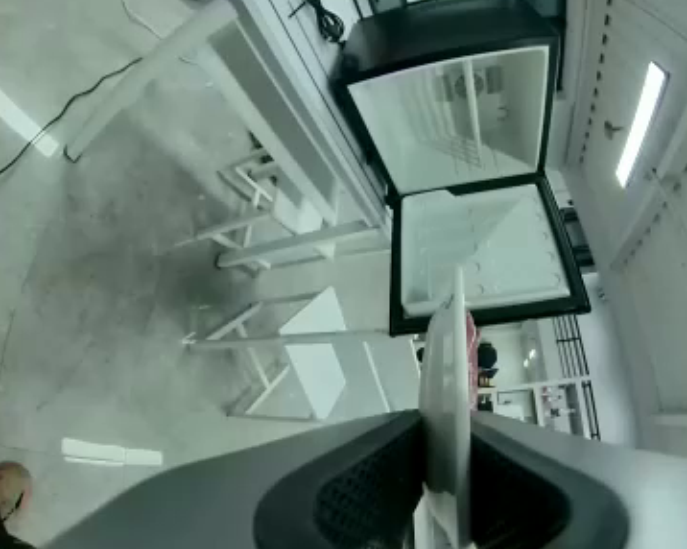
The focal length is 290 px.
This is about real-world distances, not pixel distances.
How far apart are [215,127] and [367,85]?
1.020 m

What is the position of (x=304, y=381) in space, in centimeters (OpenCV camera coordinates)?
(-13.5, 34.0, 93.9)

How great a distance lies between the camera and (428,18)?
0.539 metres

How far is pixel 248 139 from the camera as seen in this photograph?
147.1 cm

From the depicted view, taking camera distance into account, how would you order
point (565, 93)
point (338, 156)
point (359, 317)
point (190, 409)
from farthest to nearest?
point (565, 93) → point (359, 317) → point (190, 409) → point (338, 156)

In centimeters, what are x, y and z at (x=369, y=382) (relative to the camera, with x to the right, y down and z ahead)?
(6.3, 30.4, 79.6)

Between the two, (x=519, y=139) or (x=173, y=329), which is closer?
(x=519, y=139)

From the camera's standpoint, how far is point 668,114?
118.5 centimetres

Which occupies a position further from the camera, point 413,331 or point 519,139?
point 519,139

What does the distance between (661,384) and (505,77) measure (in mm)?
3542

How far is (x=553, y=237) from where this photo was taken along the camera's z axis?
0.566 m

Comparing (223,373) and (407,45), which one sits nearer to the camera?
(407,45)

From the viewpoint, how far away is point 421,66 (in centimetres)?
48.3

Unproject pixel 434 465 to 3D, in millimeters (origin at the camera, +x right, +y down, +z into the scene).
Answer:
(29, 71, 92)

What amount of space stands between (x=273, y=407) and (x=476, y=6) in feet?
5.591

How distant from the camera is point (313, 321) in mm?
1073

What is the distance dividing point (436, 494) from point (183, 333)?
1.181 meters

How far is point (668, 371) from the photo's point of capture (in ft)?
5.427

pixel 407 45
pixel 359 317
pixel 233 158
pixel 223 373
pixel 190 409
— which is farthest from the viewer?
pixel 359 317

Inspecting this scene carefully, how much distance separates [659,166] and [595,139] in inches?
68.07

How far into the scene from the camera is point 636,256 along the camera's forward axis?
2.152 metres

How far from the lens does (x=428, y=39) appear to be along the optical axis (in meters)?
0.487

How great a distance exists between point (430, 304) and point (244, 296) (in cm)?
99.4
